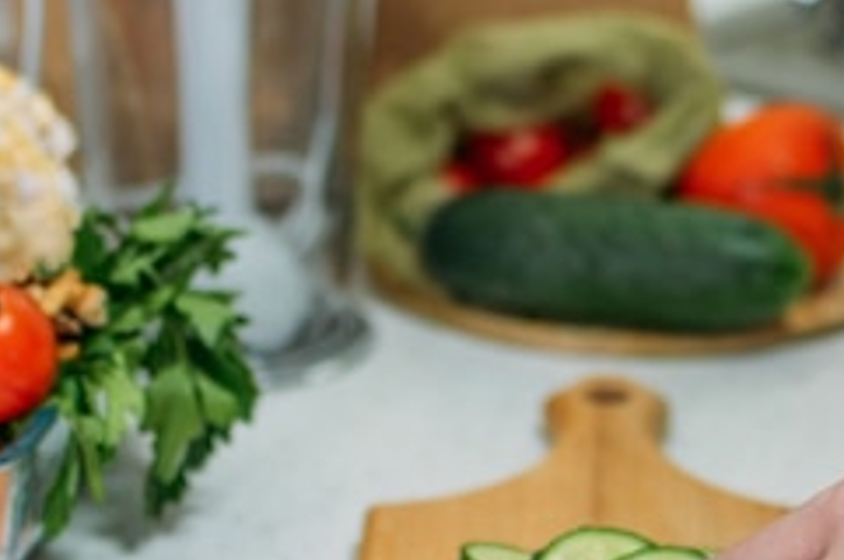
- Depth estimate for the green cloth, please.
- 1.7 m
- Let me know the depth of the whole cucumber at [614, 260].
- 1.6 m
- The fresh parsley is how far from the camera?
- 1.5 m
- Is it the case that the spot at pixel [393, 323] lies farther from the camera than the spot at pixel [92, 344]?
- yes
